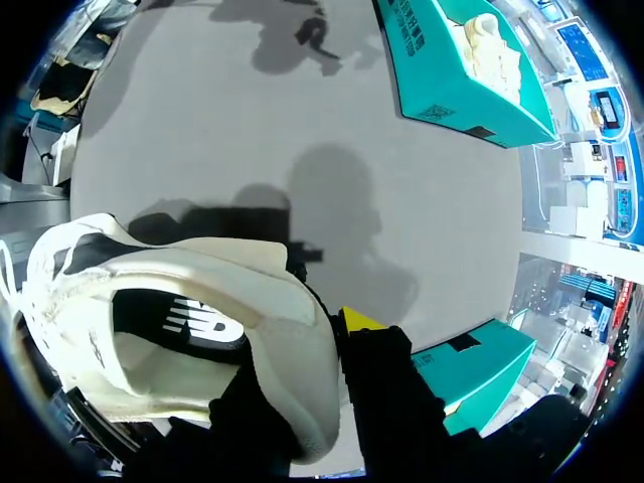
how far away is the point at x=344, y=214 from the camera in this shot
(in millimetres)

270 mm

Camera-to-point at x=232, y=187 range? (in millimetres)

241 mm

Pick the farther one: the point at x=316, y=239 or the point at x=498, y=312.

The point at x=498, y=312

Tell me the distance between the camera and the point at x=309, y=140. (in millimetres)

251 mm

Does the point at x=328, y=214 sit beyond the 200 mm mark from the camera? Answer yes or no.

Yes

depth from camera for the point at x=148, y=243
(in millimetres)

224 mm

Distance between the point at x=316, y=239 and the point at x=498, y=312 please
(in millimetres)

475 mm

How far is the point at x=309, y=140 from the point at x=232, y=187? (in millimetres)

112 mm

